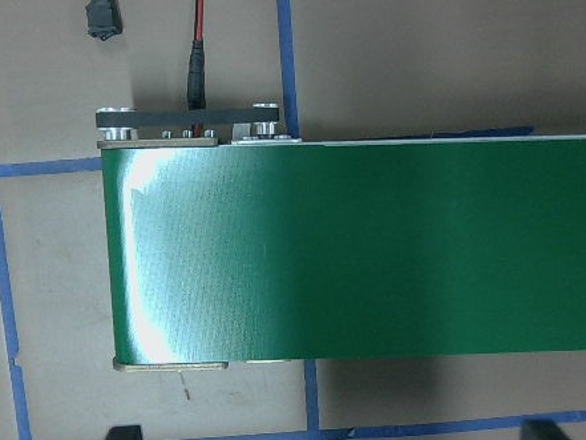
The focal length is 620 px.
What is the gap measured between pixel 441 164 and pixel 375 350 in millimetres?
134

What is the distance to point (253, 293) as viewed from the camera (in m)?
0.42

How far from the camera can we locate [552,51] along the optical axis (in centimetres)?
47.1

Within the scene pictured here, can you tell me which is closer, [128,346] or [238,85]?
[128,346]

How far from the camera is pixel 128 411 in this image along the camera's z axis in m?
0.51

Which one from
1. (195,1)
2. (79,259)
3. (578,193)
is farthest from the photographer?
(79,259)

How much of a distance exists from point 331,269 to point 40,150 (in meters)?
0.24

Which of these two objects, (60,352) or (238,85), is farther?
(60,352)

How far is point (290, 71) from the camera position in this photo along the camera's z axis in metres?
0.47

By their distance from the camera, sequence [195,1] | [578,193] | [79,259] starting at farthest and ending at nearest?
[79,259]
[195,1]
[578,193]

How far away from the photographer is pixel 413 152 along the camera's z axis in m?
0.41

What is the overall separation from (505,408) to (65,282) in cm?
37.4

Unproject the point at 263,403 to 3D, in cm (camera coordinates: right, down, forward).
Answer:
(-2.4, 15.2, 51.1)

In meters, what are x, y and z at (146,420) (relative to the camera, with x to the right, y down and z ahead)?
(-0.121, 0.167, 0.510)

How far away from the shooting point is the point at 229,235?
41.3cm

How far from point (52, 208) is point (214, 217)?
15.3 cm

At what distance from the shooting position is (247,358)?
0.42 m

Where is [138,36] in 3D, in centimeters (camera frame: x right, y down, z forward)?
(-11.6, -13.8, 46.0)

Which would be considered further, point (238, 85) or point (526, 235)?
point (238, 85)

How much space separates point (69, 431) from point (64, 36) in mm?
318

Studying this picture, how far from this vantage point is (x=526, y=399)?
515mm

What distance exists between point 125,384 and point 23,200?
0.17 meters

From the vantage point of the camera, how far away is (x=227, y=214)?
0.41 m
